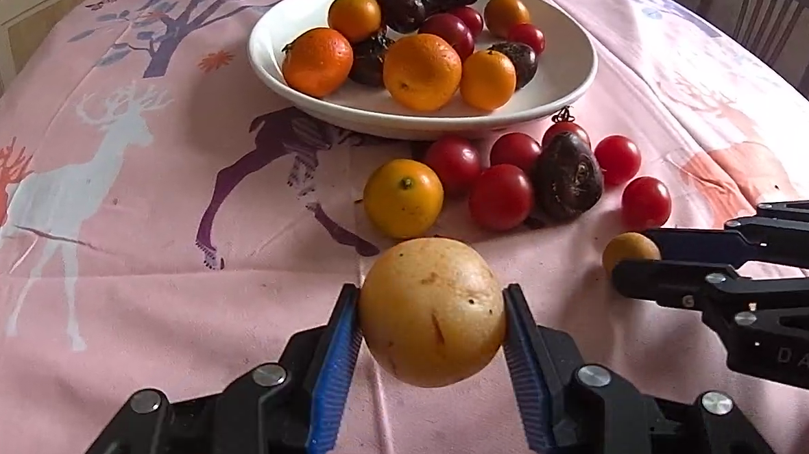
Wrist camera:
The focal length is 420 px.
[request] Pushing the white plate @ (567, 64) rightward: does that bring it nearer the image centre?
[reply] no
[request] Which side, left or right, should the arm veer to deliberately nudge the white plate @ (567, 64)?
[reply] right
